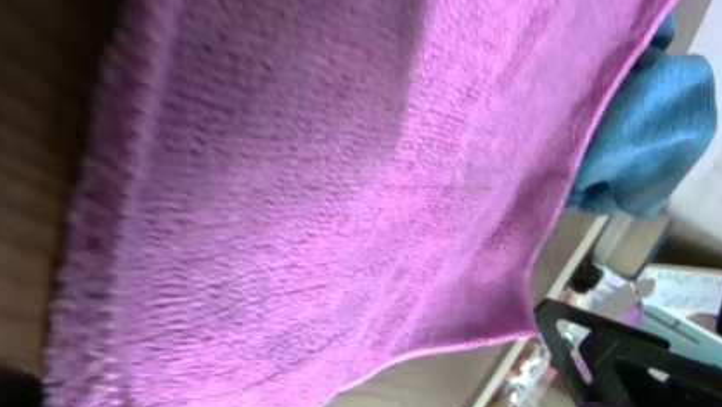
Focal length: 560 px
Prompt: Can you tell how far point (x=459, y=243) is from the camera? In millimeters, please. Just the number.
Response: 236

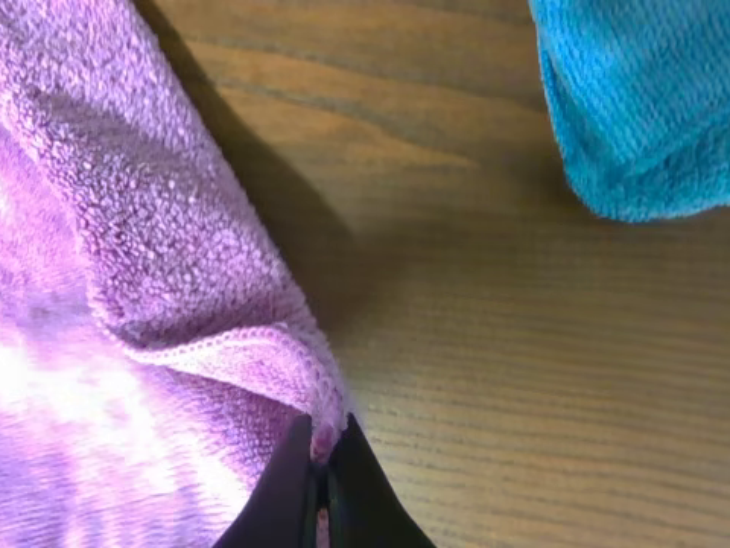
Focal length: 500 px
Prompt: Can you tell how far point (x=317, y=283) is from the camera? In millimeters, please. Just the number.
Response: 164

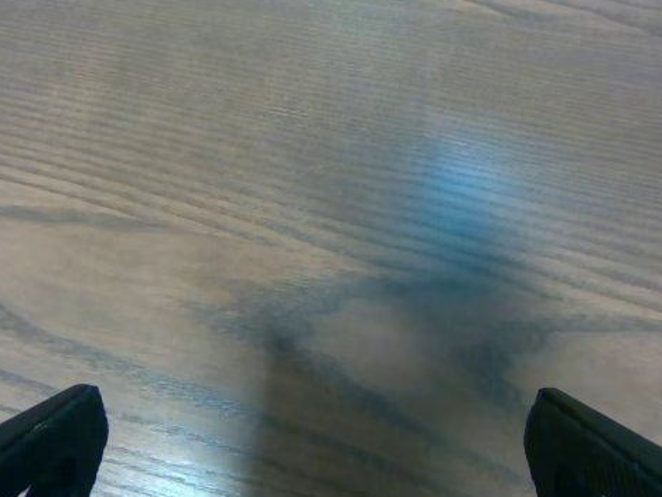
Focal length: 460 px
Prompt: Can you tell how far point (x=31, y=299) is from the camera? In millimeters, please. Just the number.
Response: 205

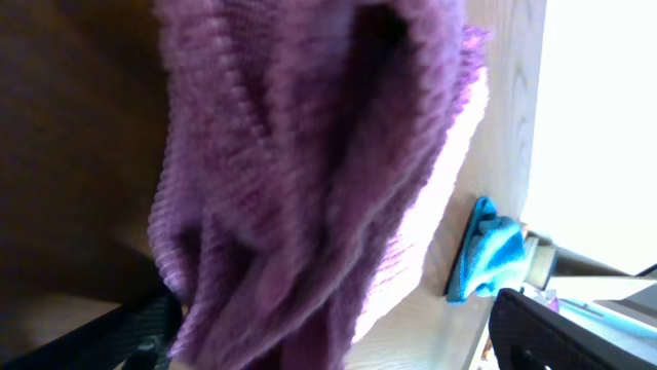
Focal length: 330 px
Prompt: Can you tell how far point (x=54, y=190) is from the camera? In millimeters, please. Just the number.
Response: 69

